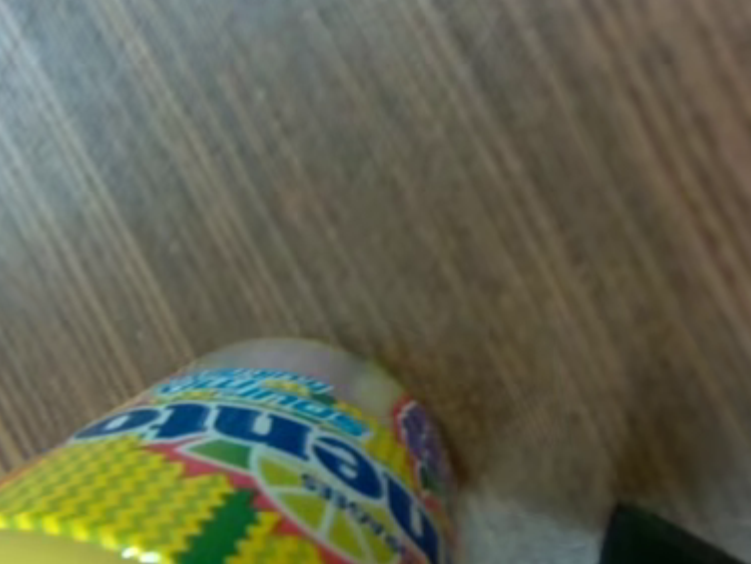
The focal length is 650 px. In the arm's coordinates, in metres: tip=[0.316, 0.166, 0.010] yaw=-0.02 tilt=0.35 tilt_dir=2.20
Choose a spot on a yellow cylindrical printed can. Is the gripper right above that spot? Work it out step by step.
Yellow cylindrical printed can: pixel (228, 525)
Spot straight below the gripper: (320, 465)
Gap right in the image ≈ 0.002 m
Gap up in the image ≈ 0.017 m (as if seen from straight overhead; perspective puts the point's pixel below the landing spot)
Image right, in the arm's axes = (cos(yaw), sin(yaw)) = (cos(-0.02), sin(-0.02)) = (1.000, -0.020)
Image up, in the arm's axes = (-sin(yaw), cos(yaw)) = (0.020, 1.000)
Move = gap right × image right + gap up × image up = 0.002 × (1.000, -0.020) + 0.017 × (0.020, 1.000) = (0.002, 0.017) m
Goal = tip + move = (0.316, 0.166) + (0.002, 0.017) = (0.318, 0.183) m
Distance to move = √(0.002² + 0.017²) = 0.017 m
Lined up (within 0.02 m)? 0.017 < 0.02, so yes
